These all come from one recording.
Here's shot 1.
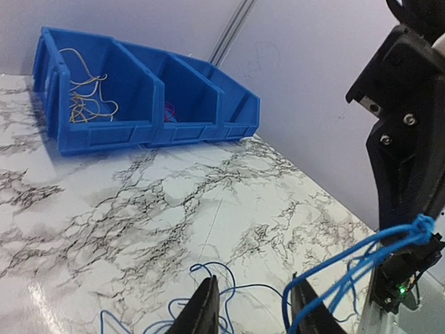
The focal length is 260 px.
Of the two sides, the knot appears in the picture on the right.
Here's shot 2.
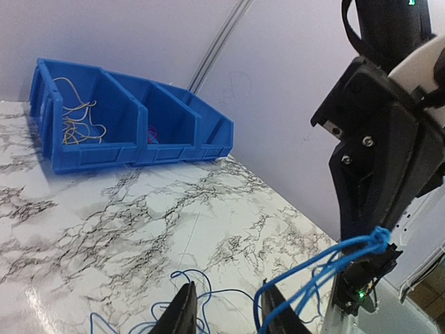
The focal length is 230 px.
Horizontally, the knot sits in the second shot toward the right.
